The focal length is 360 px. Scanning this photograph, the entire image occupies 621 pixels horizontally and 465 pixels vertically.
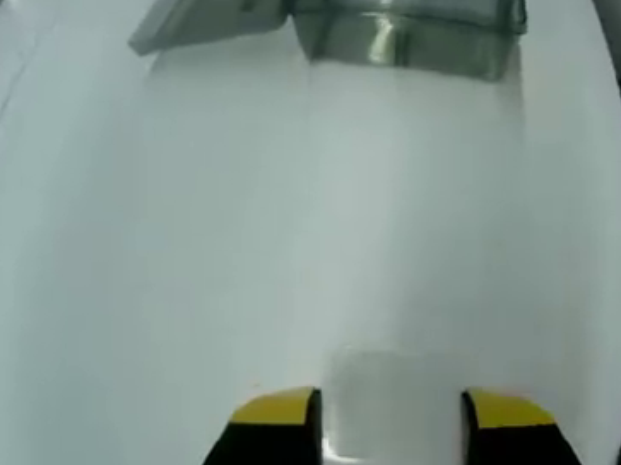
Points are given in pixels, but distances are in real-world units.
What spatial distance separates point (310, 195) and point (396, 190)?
0.132 ft

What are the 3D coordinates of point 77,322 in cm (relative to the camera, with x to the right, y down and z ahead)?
(-14.6, 5.2, 18.5)

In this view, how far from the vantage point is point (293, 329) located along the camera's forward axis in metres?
0.157

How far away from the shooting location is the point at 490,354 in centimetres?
13.5

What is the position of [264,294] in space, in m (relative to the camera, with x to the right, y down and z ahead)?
(-0.022, 0.028, 0.164)

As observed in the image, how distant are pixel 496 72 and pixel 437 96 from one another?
0.122 ft

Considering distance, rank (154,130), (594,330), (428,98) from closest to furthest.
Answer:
(594,330)
(428,98)
(154,130)

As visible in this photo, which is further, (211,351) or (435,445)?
(211,351)

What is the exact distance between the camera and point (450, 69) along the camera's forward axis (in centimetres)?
17.1

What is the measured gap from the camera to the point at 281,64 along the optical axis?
199mm

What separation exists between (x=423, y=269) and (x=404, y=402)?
0.193 feet

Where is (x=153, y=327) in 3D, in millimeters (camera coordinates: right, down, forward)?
(-84, 47, 173)

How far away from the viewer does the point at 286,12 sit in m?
0.162

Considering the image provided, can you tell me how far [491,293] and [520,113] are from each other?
97mm

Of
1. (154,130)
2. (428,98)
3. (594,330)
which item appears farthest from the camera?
(154,130)

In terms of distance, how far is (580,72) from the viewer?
16.0 centimetres

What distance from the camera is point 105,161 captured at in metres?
0.211

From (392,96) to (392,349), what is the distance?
12.6cm

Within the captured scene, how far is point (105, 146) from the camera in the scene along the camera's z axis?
0.706 ft

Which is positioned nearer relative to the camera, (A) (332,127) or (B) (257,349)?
(B) (257,349)

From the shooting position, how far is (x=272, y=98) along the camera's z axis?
193 millimetres

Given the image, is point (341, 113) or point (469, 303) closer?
point (469, 303)

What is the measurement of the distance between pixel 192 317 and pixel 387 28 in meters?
0.168
